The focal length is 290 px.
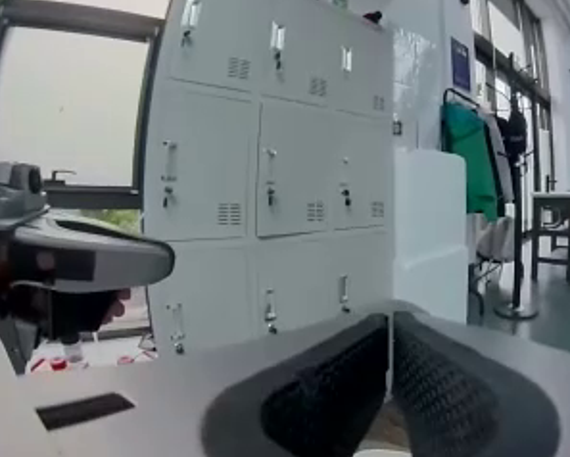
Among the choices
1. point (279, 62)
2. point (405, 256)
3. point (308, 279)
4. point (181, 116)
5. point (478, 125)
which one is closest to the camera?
point (181, 116)

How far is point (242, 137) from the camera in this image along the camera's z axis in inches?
36.15

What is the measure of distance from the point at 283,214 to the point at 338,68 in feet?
1.96

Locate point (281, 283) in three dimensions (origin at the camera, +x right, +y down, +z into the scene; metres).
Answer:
(-0.016, 0.187, 1.042)

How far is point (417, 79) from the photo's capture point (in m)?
1.25

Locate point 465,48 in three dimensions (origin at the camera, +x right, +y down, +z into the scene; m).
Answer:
(1.538, -1.604, 1.916)

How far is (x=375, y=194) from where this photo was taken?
115.6 cm

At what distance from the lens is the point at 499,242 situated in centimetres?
210.9

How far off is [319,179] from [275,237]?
0.840ft

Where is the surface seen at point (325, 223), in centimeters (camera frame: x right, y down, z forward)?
(14.5, -1.6, 107.7)

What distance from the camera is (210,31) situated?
32.14 inches

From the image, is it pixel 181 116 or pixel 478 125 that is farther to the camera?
pixel 478 125

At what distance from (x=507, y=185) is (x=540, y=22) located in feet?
16.42

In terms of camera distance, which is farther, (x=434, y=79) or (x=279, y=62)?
(x=434, y=79)

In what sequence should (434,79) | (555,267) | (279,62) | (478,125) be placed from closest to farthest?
(279,62)
(434,79)
(478,125)
(555,267)

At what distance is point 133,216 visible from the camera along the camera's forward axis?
1511 millimetres

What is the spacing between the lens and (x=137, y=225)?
1523mm

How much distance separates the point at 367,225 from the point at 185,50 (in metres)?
0.91

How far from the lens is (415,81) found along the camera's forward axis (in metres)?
1.24

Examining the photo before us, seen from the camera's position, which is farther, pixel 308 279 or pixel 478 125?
pixel 478 125

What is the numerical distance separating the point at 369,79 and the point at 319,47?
0.855 feet

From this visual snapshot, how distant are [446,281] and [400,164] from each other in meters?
0.66

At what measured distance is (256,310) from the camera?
1.02 meters
